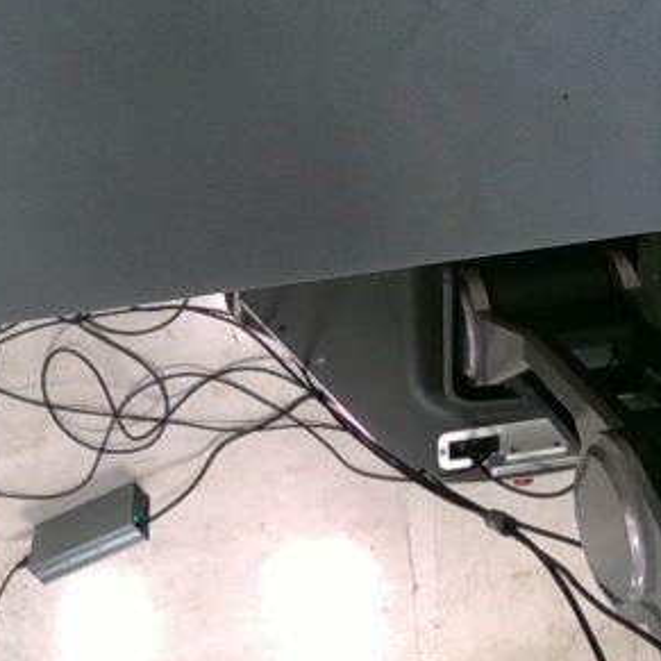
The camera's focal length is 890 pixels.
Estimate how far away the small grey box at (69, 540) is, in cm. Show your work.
Actual size ≈ 21.5 cm
Opposite edges: (27, 559), (148, 506)
Apparent size = sqrt((148 - 27)^2 + (559 - 506)^2) = 132 px
Distance = focal length * actual size / apparent size = 890 * 21.5 / 132 = 145.0 cm
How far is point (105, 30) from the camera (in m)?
0.197
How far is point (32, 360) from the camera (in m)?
1.282
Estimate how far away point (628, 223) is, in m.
0.235
